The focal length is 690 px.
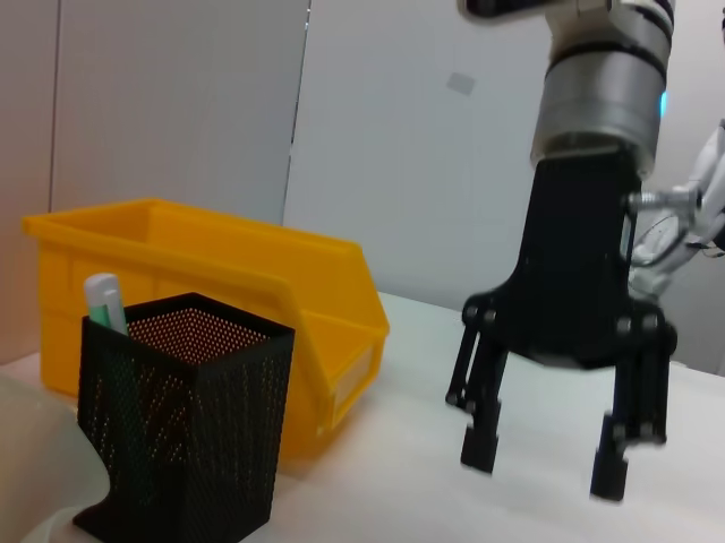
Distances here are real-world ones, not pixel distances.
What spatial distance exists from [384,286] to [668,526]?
0.493 metres

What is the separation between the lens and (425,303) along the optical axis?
2.715 feet

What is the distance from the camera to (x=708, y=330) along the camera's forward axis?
8.100 ft

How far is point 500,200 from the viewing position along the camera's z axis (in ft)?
2.678

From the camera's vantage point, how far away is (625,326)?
0.313 meters

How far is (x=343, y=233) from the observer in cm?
87.5

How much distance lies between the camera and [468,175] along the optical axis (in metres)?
0.820

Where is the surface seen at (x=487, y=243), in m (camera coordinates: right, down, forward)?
(0.159, -0.037, 0.830)

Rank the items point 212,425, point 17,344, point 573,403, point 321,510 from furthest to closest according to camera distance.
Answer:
point 573,403 → point 17,344 → point 321,510 → point 212,425

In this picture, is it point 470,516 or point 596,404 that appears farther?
point 596,404

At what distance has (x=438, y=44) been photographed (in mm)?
798

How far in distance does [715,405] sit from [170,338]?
52.3 cm

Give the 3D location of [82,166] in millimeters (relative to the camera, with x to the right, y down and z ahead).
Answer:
(-208, -82, 531)

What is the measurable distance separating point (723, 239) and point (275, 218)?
140.1cm

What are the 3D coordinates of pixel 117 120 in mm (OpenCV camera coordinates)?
(-190, -124, 557)

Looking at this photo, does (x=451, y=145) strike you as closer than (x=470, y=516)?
No

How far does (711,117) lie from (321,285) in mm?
2235

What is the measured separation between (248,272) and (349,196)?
0.483 metres

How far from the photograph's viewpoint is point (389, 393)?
55.6cm

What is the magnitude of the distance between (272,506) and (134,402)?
118 millimetres

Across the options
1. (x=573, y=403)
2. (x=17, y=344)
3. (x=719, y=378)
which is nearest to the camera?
(x=17, y=344)

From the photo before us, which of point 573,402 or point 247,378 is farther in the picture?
point 573,402

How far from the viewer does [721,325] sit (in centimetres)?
245.3
